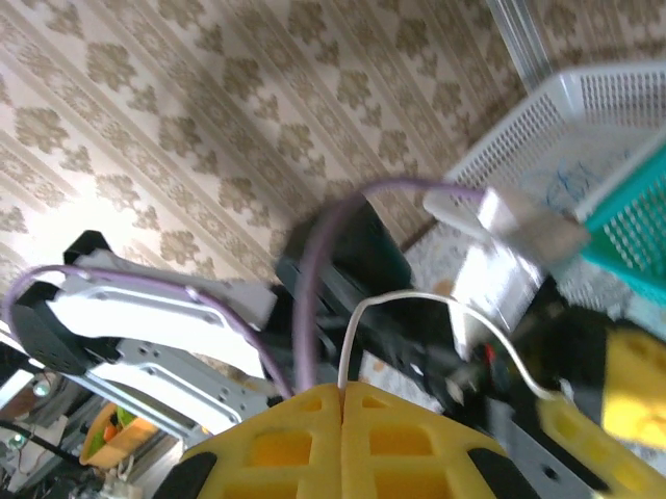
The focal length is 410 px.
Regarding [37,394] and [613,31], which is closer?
[613,31]

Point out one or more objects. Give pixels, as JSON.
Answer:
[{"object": "thin white cable", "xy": [350, 343]}]

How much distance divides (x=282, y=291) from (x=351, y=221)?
0.365 feet

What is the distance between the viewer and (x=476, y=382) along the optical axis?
19.1 centimetres

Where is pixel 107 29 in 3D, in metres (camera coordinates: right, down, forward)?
(-0.332, -0.320, 0.584)

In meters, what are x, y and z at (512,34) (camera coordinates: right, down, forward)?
(0.337, -0.409, 0.767)

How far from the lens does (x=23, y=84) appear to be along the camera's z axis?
0.58 metres

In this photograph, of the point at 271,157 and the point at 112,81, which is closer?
the point at 112,81

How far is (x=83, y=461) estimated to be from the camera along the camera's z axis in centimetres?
88.5

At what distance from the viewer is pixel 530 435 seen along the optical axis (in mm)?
155

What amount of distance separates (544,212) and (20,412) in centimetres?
150.7

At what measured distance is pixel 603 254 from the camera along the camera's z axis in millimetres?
412

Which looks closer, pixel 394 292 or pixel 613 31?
pixel 394 292

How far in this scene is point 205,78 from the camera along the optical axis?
0.65 m

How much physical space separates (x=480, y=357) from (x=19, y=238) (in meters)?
0.73

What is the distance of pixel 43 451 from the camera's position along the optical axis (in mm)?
1110

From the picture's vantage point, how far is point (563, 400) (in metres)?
0.17

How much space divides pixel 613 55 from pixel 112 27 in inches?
31.16
